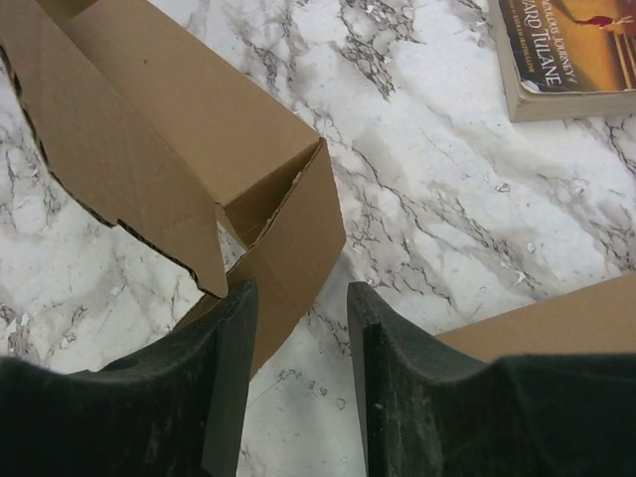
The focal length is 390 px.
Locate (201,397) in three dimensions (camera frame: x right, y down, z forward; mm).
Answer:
(-24, 31, 78)

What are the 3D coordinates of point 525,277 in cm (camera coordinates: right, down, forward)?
(12.0, 2.2, 22.8)

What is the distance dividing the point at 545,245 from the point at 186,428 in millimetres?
229

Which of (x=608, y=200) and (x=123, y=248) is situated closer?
(x=608, y=200)

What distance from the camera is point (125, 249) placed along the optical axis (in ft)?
0.896

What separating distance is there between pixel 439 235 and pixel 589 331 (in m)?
0.093

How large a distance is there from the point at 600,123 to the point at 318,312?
0.221 m

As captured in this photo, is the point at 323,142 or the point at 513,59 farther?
the point at 513,59

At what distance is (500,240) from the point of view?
0.237m

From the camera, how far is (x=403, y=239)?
0.246m

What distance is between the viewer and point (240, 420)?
0.118 metres

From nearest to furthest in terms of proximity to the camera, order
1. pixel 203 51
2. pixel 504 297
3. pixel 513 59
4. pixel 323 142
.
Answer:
pixel 323 142 → pixel 203 51 → pixel 504 297 → pixel 513 59

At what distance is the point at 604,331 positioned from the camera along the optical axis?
18.3cm

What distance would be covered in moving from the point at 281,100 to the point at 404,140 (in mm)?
99

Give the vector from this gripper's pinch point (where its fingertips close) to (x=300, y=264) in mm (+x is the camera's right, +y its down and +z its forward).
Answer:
(-2, -7, 31)

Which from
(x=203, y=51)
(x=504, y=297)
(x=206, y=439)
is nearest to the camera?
(x=206, y=439)

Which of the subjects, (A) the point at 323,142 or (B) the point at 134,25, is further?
(B) the point at 134,25

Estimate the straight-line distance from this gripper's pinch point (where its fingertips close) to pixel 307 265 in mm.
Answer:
38

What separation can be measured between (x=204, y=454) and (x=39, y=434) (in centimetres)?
4.9

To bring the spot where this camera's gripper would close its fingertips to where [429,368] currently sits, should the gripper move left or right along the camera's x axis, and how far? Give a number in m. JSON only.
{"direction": "right", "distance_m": 0.026}

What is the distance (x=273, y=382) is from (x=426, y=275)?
0.363 ft

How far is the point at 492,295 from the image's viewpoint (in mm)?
227

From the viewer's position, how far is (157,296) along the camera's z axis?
258mm

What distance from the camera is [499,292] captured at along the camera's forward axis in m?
0.227

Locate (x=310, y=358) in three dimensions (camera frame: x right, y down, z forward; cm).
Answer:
(-0.5, 6.9, 23.0)

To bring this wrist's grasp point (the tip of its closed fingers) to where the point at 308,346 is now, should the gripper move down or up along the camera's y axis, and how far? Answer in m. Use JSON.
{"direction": "down", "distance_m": 0.045}

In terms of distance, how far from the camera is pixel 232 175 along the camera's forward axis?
0.147 metres
